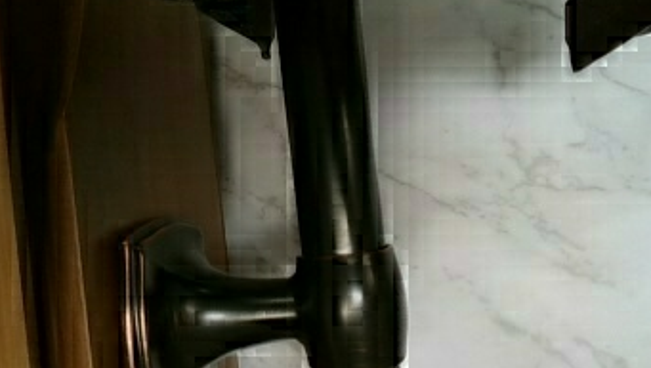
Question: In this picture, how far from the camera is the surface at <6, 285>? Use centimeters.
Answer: About 10.6 centimeters.

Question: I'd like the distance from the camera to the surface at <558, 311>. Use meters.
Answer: Roughly 0.219 meters from the viewpoint.

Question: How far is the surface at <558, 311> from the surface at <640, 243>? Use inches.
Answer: Roughly 1.5 inches in a straight line.

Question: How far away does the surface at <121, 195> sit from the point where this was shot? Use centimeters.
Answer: I'd estimate 14.2 centimeters.

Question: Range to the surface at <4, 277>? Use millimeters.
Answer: That's 106 millimeters.

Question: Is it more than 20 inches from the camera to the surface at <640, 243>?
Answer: nope

